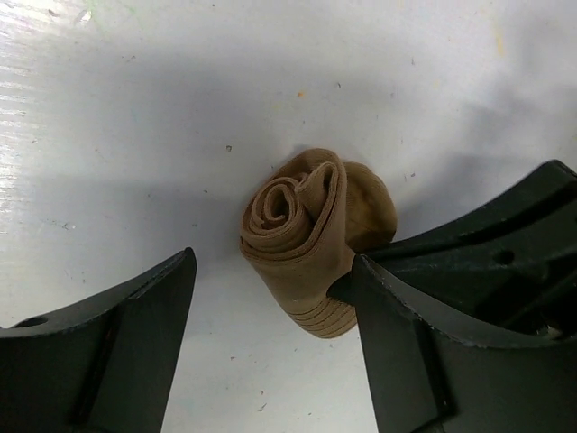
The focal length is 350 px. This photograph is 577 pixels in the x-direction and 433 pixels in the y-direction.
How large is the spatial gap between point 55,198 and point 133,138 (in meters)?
0.039

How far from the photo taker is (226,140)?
6.36 inches

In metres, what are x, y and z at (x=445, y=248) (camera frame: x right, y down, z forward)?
(0.077, 0.014, 0.171)

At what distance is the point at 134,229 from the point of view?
15.8cm

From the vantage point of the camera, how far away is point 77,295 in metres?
0.157

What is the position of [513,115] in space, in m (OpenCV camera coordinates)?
(0.160, -0.073, 0.247)

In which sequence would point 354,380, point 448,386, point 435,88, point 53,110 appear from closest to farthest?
point 448,386 → point 53,110 → point 435,88 → point 354,380

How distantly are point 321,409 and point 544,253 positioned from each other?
0.204 metres

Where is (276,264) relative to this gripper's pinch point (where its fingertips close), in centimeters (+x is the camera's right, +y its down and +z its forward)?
(0.1, 0.3, 1.3)

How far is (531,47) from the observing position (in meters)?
0.230

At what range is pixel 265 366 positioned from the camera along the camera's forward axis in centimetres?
22.8

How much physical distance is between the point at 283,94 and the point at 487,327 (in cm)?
13.0

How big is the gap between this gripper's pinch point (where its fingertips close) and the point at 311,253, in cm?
1.9

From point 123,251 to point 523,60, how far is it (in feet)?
0.885

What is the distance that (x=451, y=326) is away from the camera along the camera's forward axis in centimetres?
7.5

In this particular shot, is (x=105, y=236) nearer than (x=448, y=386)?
No

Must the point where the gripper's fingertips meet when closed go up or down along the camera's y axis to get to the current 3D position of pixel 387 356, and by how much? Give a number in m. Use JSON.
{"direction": "down", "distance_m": 0.020}

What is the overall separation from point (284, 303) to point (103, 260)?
0.087 meters

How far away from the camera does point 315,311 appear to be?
17.9cm

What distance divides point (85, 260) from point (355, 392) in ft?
0.764

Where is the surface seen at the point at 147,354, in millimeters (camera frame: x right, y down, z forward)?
(-40, 39, 100)

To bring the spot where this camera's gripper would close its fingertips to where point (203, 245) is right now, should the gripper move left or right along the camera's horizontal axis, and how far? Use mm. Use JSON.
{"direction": "left", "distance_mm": 36}

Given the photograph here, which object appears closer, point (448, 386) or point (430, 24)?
point (448, 386)

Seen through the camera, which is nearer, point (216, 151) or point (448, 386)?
point (448, 386)

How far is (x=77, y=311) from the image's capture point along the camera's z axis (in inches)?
3.27

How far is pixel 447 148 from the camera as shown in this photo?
23.0cm

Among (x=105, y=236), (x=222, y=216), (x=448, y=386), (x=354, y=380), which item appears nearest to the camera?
(x=448, y=386)
